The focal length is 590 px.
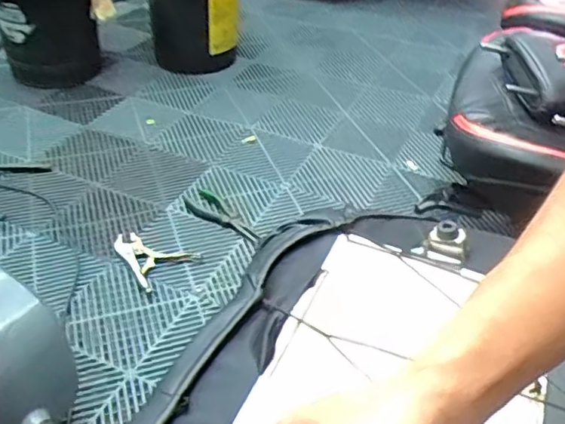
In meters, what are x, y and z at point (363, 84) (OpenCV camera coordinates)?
(0.227, -0.354, 1.655)

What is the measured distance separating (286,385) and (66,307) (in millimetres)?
546

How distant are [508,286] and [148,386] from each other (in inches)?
29.48

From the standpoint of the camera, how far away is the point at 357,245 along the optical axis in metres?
0.839

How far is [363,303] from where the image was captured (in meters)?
0.752

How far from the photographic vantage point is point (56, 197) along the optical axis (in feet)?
4.145

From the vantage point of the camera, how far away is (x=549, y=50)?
3.865 feet

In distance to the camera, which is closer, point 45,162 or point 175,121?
point 45,162

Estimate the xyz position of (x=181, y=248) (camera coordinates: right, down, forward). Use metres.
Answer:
(-0.198, 0.072, 1.162)

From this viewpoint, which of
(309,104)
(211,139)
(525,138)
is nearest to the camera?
(525,138)

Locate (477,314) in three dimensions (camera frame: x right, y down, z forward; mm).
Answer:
(101, 53, 307)

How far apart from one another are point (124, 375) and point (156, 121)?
0.745 m

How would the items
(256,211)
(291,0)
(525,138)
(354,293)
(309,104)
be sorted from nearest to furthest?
(354,293), (525,138), (256,211), (309,104), (291,0)

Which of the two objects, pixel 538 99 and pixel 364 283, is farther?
pixel 538 99

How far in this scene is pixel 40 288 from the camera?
106.1 centimetres

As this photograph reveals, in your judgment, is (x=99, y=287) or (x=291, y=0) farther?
(x=291, y=0)

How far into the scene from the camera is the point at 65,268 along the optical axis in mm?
1114

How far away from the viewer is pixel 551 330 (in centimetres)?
30.2

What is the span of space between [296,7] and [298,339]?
5.070ft

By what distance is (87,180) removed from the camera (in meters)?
1.319

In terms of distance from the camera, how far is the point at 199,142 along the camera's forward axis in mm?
1453

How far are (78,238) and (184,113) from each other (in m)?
0.488

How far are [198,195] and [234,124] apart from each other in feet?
0.993
